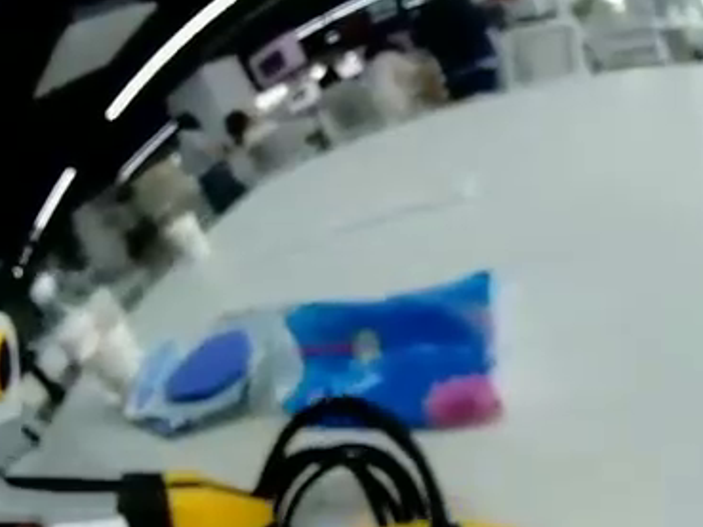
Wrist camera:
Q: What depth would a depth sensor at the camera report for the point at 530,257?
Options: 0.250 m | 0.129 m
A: 0.250 m
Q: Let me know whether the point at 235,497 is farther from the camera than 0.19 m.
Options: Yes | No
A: No
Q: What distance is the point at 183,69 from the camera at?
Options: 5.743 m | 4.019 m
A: 4.019 m
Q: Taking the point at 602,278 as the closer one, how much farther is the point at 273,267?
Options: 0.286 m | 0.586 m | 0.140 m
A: 0.286 m
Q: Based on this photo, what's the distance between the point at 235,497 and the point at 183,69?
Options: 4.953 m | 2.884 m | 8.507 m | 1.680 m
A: 4.953 m
